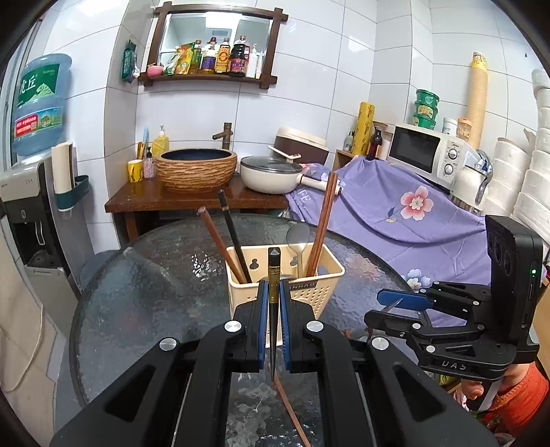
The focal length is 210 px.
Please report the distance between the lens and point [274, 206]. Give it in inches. Roughly 34.9 inches.
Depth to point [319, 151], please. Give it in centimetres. The depth is 106.2 centimetres.
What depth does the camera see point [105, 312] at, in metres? Close to 0.281 metres.
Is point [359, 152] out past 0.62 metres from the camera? Yes.
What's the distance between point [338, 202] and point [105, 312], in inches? Looks like 35.1 inches.
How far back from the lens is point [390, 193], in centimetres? 88.9 centimetres or so.
